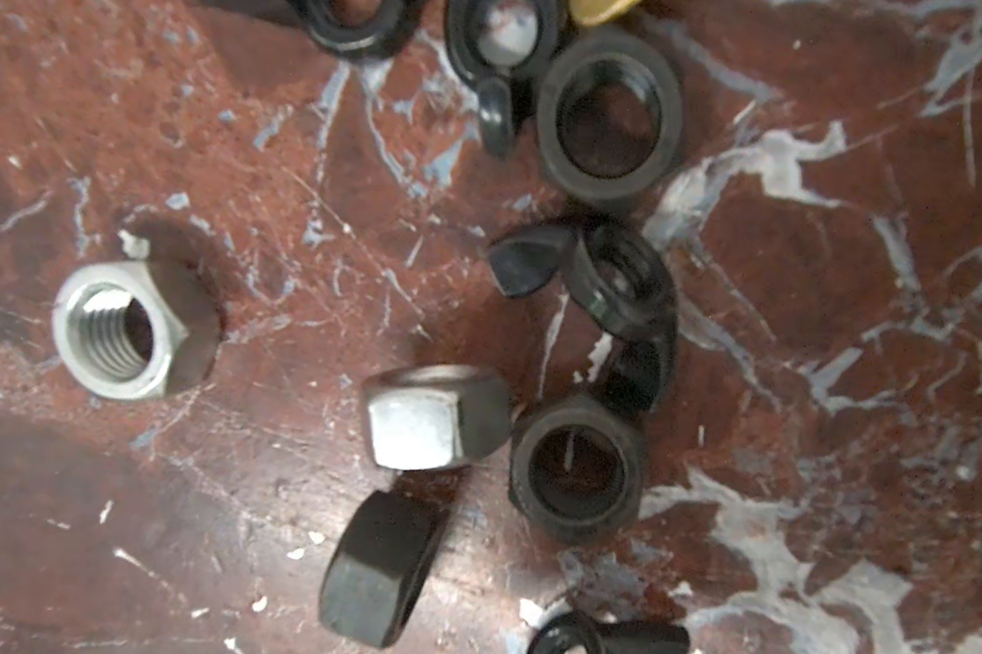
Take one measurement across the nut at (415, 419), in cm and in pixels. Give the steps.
Actual size ≈ 2.3 cm
Opposite edges: (364, 423), (510, 412)
Size in pixels = sqrt((510 - 364)^2 + (423 - 412)^2) = 146 px
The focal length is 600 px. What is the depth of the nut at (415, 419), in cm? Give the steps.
Depth = focal length * actual size / size in pixels = 600 * 2.3 / 146 = 9.5 cm
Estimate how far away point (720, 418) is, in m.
0.11
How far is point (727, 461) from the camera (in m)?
0.11
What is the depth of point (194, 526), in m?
0.13
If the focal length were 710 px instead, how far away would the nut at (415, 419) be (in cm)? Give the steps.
Depth = focal length * actual size / size in pixels = 710 * 2.3 / 146 = 11.2 cm
